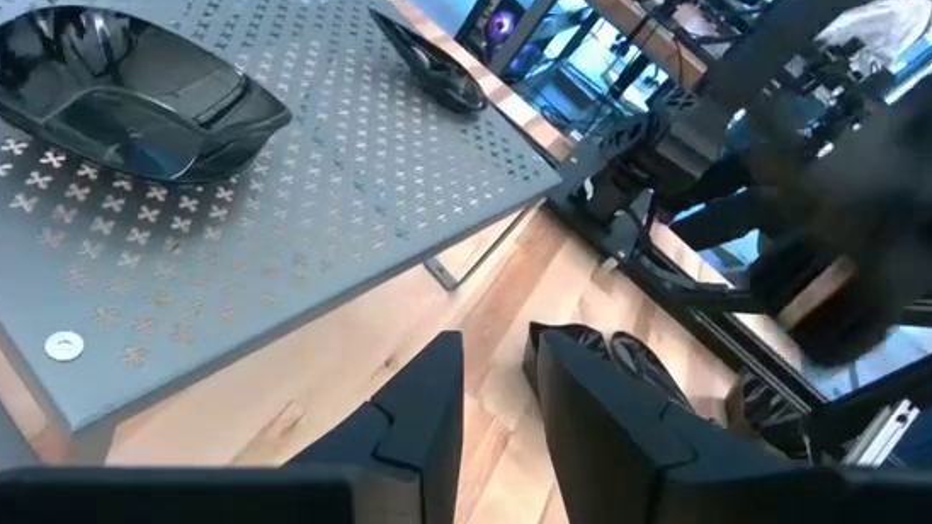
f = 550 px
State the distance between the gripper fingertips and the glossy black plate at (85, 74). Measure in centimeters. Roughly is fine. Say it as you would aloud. Seventeen centimetres.
